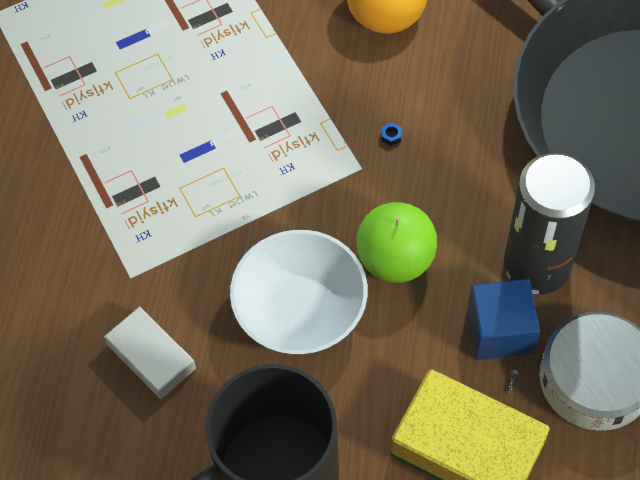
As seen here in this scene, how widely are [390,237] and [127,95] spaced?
0.929ft

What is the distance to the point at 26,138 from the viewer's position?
116.7 cm

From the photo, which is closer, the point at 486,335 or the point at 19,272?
the point at 486,335

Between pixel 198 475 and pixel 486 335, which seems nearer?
pixel 198 475

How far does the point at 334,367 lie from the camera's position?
1063 mm

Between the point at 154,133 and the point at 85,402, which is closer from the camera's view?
the point at 85,402

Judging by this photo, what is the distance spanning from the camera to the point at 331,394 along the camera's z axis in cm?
105.3

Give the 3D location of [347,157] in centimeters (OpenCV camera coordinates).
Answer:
(2.3, -6.8, 114.9)

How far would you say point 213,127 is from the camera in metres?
1.166

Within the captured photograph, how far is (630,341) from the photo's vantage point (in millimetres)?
1028

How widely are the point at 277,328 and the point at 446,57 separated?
0.957ft

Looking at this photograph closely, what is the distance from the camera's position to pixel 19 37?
1.215 metres

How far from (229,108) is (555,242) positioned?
1.054 ft

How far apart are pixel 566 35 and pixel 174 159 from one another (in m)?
0.348

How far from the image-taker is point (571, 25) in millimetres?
1175

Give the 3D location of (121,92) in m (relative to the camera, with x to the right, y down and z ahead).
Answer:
(-0.170, -0.126, 1.185)

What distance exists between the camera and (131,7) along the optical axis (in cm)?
122.7
